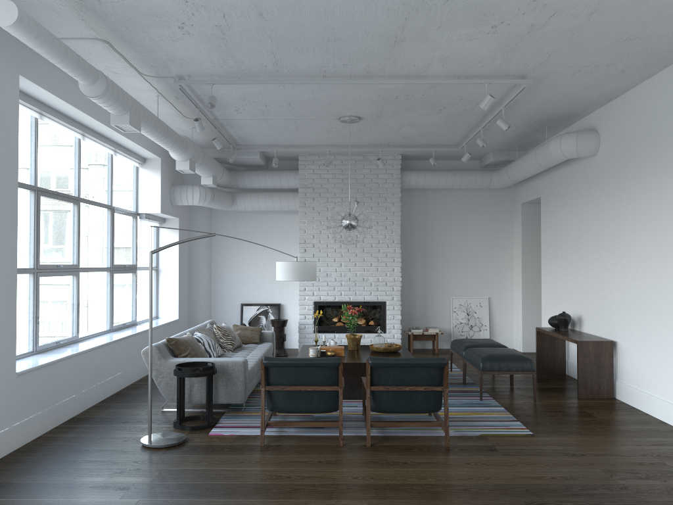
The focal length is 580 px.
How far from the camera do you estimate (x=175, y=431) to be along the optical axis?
5.03m

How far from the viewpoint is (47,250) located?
98.4 feet

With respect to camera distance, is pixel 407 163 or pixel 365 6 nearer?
pixel 365 6

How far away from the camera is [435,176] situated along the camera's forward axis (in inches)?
375

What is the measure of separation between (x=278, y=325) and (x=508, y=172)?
4.22 metres

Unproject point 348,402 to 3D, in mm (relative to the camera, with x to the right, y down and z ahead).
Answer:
(119, 1548, 6010)

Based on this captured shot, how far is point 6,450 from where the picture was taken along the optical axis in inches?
173

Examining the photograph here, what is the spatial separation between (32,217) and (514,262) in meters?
12.0

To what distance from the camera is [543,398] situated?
6232mm

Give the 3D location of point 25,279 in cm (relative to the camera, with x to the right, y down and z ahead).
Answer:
(-1541, 132, 2887)

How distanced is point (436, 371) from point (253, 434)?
162 cm

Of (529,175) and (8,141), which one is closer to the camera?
(8,141)

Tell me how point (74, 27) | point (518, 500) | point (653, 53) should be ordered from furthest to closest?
1. point (653, 53)
2. point (74, 27)
3. point (518, 500)

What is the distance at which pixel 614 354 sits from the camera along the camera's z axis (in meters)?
6.31

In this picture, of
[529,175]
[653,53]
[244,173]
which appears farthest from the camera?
[244,173]

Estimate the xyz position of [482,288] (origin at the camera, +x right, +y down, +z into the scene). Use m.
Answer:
(2.50, 0.62, 9.97)

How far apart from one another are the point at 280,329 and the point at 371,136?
129 inches

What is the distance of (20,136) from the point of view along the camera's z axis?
29.8m

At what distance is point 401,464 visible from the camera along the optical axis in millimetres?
4185

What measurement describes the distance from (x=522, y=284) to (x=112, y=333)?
20.7 ft

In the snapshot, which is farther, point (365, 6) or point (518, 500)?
point (365, 6)

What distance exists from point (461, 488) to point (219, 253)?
703 cm

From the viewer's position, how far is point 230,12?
413cm
